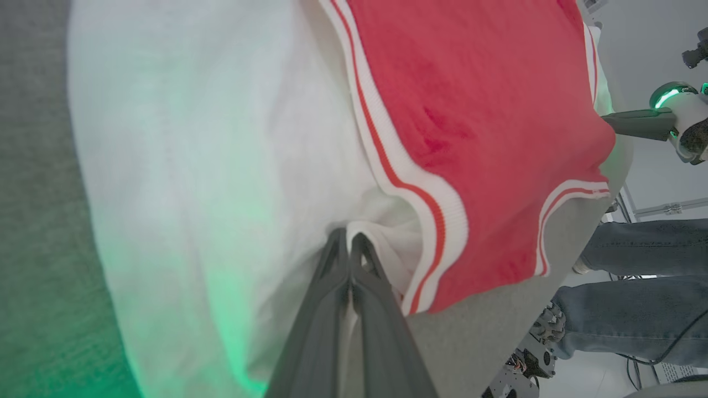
Prompt: Please report the distance between the lens and the spot at column 600, row 296. (Unit: centimeters)
Response: 56 centimeters

Prompt: Which one is more in the foreground, the spot at column 590, row 297 or the spot at column 652, row 292?
Response: The spot at column 652, row 292

Prompt: Please tell me the depth of the spot at column 593, row 314 as seen from the camera. (Unit: centimeters)
Response: 56 centimeters

